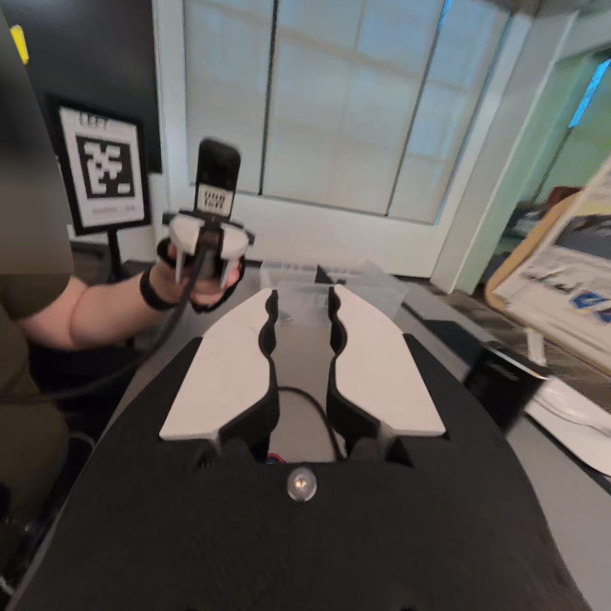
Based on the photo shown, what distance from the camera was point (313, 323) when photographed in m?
0.54

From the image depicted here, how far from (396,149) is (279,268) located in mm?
2946

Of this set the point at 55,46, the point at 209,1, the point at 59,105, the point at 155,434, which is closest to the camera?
the point at 155,434

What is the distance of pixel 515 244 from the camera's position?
131.58 inches

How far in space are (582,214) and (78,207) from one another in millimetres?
1058

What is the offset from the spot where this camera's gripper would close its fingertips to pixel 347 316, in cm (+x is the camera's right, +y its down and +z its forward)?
(1.8, 1.2, -4.0)

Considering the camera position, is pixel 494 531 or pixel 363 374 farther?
pixel 363 374

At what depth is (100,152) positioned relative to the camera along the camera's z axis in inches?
26.35

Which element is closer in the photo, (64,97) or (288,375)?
(288,375)

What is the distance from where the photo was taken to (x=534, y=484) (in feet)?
0.99

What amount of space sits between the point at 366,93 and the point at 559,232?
115.80 inches

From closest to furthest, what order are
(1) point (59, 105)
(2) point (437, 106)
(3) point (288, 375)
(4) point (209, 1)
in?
(3) point (288, 375) → (1) point (59, 105) → (4) point (209, 1) → (2) point (437, 106)

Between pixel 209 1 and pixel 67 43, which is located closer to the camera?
pixel 67 43

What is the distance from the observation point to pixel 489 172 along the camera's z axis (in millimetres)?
2875

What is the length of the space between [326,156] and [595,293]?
2.87 metres

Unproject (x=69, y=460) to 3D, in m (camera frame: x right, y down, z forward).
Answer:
(-0.323, 0.213, 0.351)

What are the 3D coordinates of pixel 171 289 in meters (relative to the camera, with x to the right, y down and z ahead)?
(-0.178, -0.021, 0.339)

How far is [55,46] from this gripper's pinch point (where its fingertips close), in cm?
158.4

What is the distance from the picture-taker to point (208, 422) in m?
0.07

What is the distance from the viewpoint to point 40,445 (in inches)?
11.33

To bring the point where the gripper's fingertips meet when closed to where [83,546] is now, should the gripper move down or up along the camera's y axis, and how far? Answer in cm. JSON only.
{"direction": "down", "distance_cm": 5.0}

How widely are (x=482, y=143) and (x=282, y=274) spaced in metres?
3.58

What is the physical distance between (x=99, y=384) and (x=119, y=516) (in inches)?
14.55

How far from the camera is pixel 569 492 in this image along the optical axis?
302 millimetres

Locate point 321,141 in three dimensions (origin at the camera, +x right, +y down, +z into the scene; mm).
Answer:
(164, -1710, 2671)

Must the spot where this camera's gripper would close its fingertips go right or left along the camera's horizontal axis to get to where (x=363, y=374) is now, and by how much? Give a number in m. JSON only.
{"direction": "right", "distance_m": 0.019}

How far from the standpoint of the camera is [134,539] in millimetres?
43
